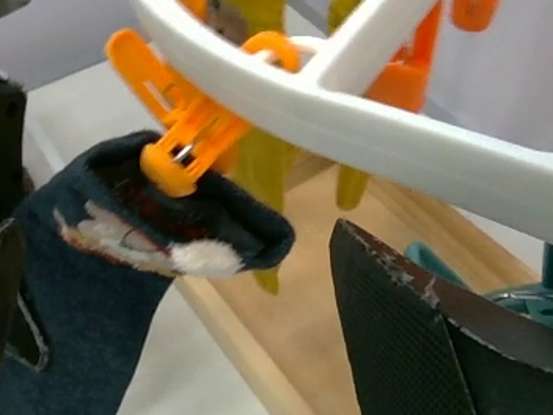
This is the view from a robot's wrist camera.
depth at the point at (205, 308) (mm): 537
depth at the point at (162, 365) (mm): 541
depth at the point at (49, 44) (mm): 826
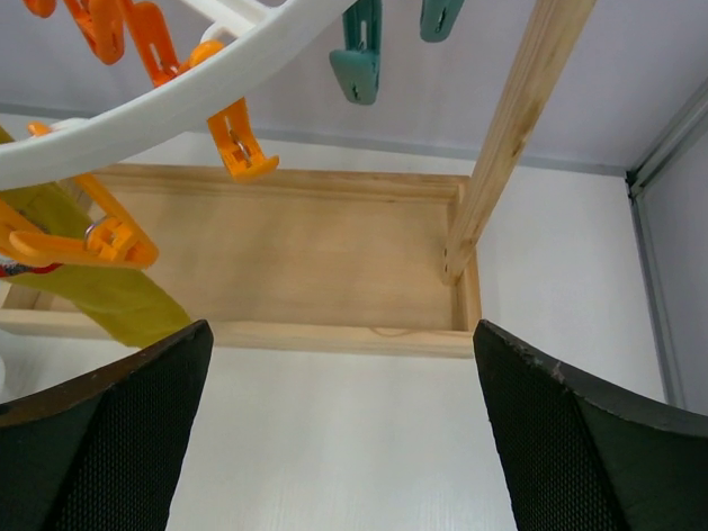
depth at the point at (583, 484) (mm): 81
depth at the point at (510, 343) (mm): 120
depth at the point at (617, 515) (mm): 72
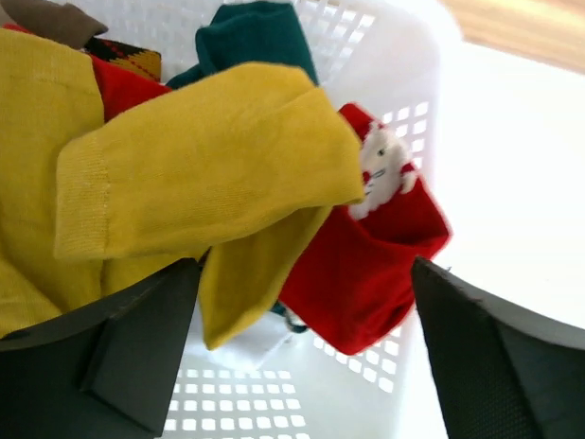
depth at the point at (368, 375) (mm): 213
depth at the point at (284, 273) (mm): 155
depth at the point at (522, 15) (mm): 270
